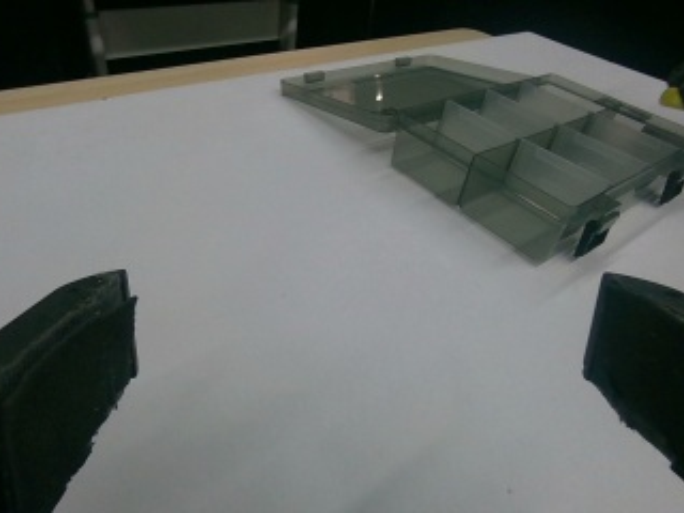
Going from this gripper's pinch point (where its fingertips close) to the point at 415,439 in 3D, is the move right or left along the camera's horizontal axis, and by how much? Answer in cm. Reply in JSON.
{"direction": "right", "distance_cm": 2.5}

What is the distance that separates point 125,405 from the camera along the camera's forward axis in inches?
7.00

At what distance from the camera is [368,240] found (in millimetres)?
275

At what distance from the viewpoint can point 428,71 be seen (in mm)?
496

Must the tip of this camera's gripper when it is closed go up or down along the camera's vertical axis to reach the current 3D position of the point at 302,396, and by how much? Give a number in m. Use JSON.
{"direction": "down", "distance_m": 0.051}

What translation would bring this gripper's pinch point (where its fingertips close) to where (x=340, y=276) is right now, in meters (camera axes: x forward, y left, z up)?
(0.135, 0.005, -0.003)

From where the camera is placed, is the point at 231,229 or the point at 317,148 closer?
the point at 231,229

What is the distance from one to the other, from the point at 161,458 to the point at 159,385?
0.031 m

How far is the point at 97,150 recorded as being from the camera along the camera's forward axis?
1.017ft

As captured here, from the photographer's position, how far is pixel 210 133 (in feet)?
1.132

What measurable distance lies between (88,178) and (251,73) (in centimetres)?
21.9

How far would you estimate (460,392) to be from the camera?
0.671 feet

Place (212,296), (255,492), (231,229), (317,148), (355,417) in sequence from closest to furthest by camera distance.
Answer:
(255,492) < (355,417) < (212,296) < (231,229) < (317,148)

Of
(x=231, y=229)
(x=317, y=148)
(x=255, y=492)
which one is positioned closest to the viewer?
(x=255, y=492)

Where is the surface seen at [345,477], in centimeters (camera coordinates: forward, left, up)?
(17.0, -0.1, -8.1)

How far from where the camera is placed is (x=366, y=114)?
34.7cm

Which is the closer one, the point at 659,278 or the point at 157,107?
the point at 659,278

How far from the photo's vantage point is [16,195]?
26.5 cm

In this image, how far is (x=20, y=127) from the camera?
0.320 meters

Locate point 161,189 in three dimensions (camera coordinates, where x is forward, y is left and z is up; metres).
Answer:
(0.286, 0.114, 0.042)

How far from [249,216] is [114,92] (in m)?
0.213

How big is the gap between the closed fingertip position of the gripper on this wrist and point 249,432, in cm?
9.6

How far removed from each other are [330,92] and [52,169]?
9.41 inches

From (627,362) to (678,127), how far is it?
367mm

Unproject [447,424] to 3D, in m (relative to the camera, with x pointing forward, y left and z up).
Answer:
(0.192, -0.043, -0.069)

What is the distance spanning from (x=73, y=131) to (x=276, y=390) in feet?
0.846
